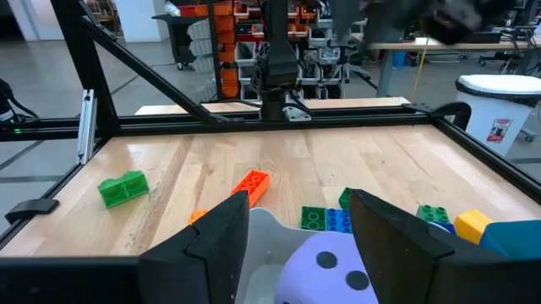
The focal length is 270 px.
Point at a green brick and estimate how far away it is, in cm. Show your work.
Pixel: (121, 189)
Endpoints: (119, 178), (128, 200)
Size in the image = √((128 − 119)² + (200 − 178)²) = 24 px
Physical size ≈ 3.7 cm
Depth = focal length × physical size ÷ size in the image = 270 × 3.7 ÷ 24 = 41.6 cm
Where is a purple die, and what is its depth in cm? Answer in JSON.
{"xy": [324, 277], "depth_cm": 20.4}
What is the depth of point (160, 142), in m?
0.571
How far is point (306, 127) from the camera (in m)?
0.611
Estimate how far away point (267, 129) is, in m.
0.607
